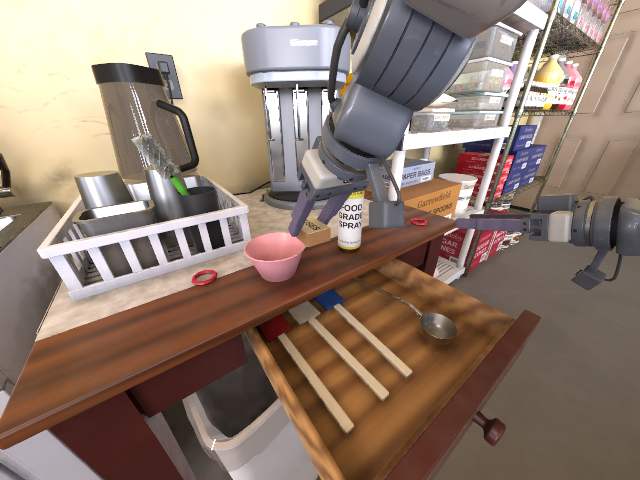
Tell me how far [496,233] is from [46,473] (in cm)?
227.0

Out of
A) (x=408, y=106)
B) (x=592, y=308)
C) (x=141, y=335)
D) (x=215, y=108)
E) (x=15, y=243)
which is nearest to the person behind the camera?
(x=408, y=106)

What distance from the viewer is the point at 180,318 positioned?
345 mm

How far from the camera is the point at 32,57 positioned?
563 millimetres

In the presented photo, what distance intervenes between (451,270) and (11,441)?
5.858 feet

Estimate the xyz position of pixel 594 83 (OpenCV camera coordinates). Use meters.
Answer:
(2.480, -1.414, 2.085)

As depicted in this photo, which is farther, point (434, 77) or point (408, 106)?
point (408, 106)

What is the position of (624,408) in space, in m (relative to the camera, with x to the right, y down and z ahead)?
(1.172, 0.649, 0.888)

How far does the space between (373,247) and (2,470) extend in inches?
28.94

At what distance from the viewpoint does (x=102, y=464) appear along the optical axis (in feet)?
1.02

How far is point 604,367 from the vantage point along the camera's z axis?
3.392 ft

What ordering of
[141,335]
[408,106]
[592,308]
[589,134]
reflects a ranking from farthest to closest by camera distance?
[589,134] > [592,308] > [141,335] > [408,106]

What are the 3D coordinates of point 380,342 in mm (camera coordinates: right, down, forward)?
(109, 184, 415)

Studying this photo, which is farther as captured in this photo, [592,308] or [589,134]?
[589,134]

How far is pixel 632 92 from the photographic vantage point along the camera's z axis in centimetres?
194.7

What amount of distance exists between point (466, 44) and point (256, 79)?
2.108 ft

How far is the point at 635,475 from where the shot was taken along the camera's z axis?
0.72 metres

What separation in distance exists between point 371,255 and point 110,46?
89.1 cm

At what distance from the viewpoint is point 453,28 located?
12.5cm

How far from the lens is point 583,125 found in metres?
2.20

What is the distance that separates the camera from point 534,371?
1.02 meters

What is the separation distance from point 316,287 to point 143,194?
0.48 m

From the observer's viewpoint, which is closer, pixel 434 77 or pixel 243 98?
pixel 434 77
